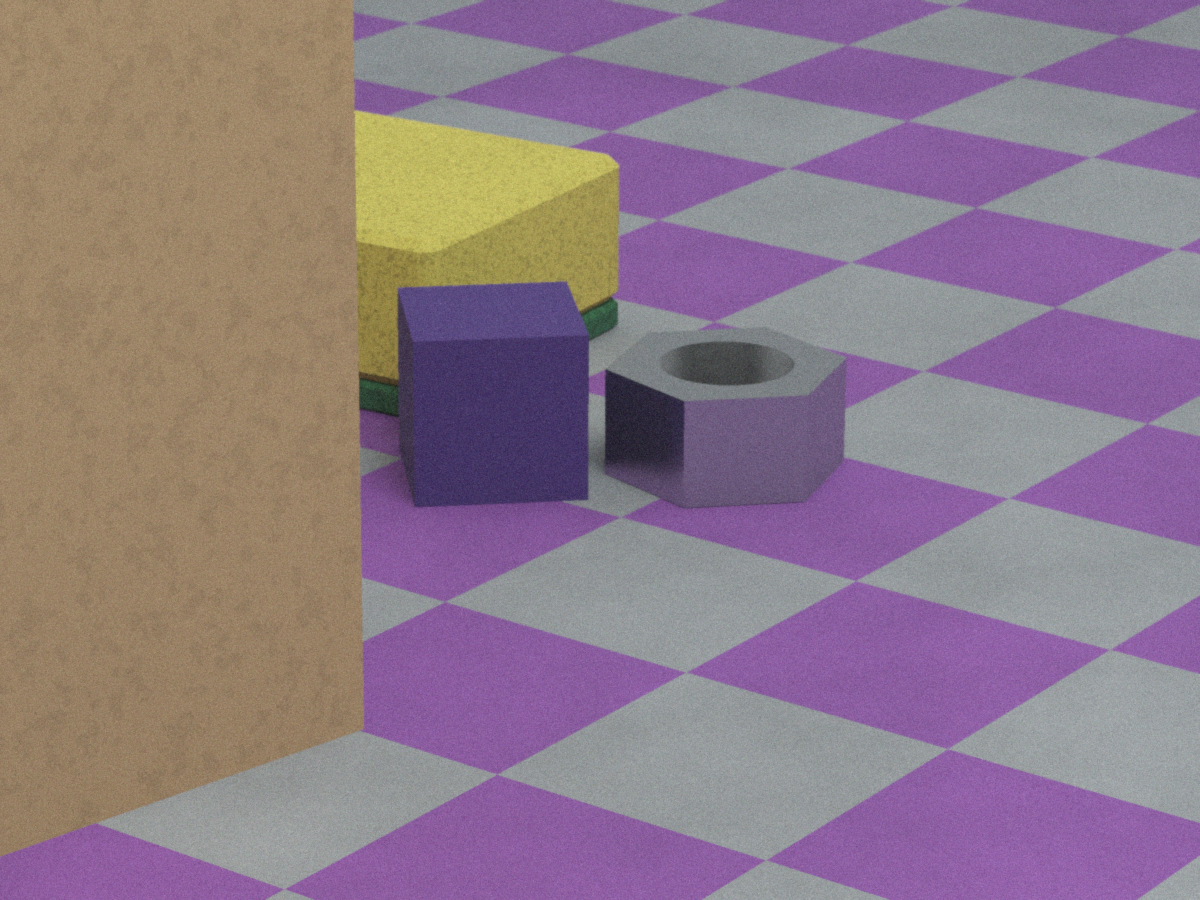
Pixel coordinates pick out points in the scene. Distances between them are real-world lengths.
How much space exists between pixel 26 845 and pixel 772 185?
36.4 cm

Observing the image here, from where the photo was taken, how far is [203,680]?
2.100 ft

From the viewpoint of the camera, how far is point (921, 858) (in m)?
0.623

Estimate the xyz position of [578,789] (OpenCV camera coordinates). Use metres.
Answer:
(-0.003, 0.051, 0.645)

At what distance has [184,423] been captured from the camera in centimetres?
62.4

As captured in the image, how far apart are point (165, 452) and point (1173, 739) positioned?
16.5 centimetres

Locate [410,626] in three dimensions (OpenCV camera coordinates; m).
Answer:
(-0.031, 0.029, 0.705)

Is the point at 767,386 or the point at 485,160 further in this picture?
the point at 485,160

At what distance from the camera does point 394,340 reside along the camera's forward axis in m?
0.795

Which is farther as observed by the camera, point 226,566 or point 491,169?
point 491,169

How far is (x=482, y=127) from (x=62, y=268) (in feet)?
1.293

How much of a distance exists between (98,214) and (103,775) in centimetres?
8.6

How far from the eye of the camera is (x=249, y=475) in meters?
0.636

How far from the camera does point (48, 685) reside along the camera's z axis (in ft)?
2.033

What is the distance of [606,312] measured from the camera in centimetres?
84.6

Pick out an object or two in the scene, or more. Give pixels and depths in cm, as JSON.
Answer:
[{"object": "nut", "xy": [725, 417], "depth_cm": 75.2}]

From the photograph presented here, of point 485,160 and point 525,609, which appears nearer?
point 525,609

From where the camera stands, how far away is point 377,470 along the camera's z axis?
2.541 feet
